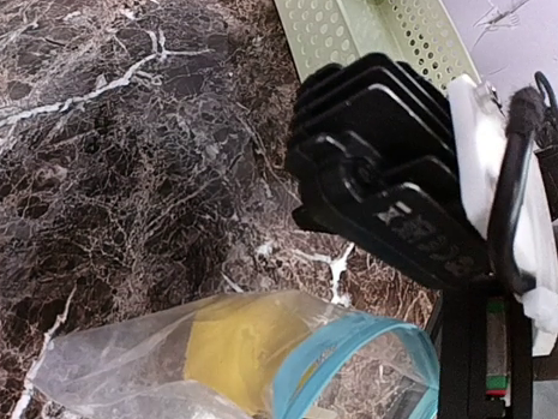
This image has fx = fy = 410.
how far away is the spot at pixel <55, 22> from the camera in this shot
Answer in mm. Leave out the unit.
256
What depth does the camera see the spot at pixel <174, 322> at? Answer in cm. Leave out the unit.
23.6
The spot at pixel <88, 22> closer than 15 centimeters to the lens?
Nope.
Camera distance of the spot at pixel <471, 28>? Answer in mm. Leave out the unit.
569
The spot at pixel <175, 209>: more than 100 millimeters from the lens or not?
Yep.
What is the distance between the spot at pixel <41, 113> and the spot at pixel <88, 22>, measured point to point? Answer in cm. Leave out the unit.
9.0
